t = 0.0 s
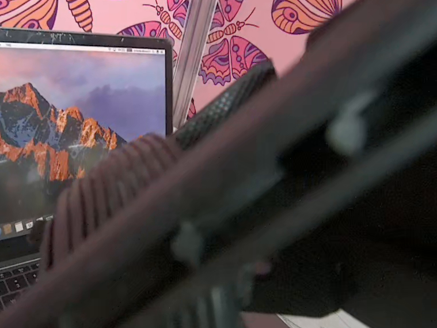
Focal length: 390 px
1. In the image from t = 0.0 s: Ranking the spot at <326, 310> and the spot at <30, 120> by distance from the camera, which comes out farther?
the spot at <30, 120>
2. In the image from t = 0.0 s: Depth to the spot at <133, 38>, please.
~0.429 m
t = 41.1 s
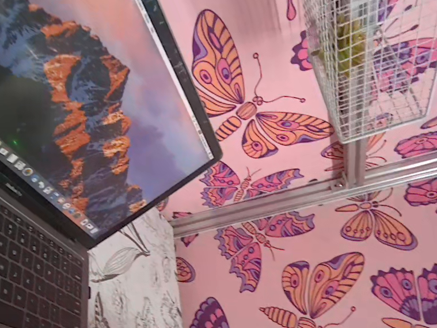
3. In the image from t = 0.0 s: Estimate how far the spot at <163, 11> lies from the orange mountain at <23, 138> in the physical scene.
~0.431 m
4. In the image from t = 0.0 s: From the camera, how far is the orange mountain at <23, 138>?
~0.344 m
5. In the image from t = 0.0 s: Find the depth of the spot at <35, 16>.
~0.505 m
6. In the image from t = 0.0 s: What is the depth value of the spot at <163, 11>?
~0.700 m
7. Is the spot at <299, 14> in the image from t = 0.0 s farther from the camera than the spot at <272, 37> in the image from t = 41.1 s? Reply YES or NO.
YES
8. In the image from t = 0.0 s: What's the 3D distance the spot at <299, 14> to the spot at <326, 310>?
~0.629 m
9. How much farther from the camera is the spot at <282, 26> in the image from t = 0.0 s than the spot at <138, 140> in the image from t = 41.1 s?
0.310 m
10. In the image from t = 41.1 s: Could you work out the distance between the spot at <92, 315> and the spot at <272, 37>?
~0.434 m
